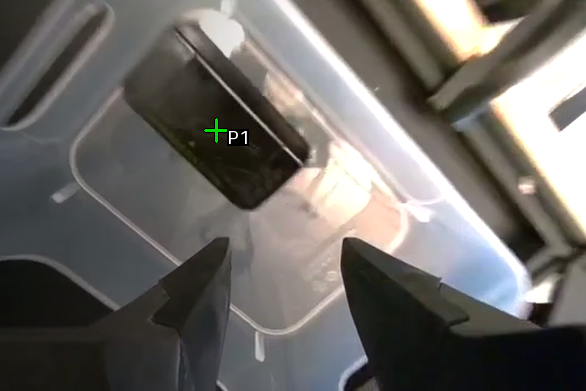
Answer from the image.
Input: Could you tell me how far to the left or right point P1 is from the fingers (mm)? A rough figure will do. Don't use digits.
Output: Thirty millimetres to the left.
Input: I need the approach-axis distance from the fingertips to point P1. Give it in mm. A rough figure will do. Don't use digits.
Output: Ninety-one millimetres.
